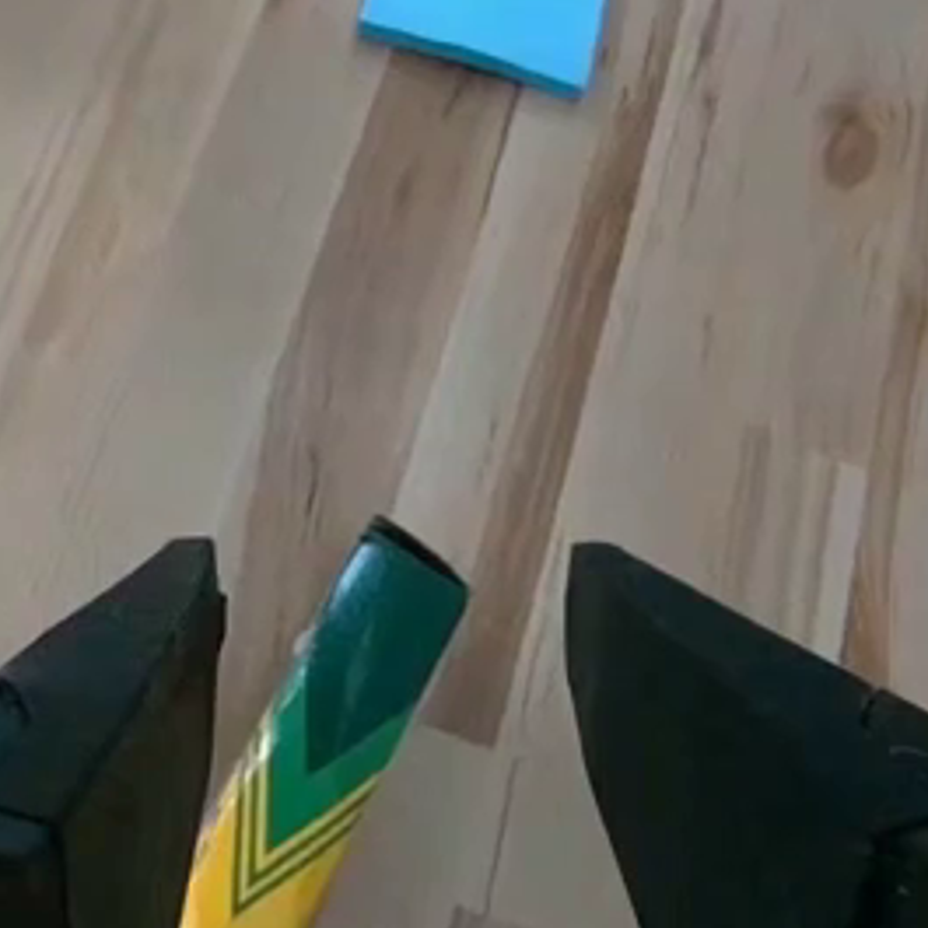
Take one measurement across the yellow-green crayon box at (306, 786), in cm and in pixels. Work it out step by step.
Real size: about 2.7 cm
Edge pixels: (241, 754), (361, 813)
Size in the image = sqrt((361 - 241)^2 + (813 - 754)^2) = 134 px
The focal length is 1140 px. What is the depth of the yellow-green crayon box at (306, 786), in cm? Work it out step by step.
Depth = focal length * real size / size in the image = 1140 * 2.7 / 134 = 23.0 cm
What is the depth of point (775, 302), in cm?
35.8
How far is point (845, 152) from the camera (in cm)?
37.9
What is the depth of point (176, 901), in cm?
8.9
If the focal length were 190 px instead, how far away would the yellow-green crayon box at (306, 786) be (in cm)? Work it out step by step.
Depth = focal length * real size / size in the image = 190 * 2.7 / 134 = 3.8 cm
